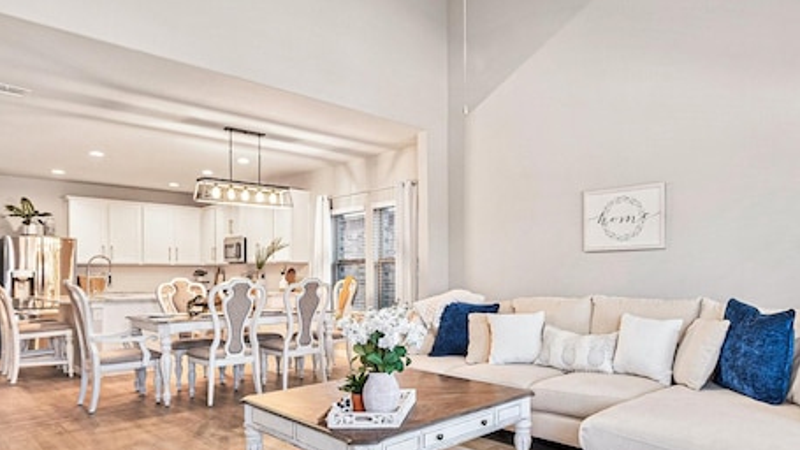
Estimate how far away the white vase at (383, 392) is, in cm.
231.4
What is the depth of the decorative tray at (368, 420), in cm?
225.7
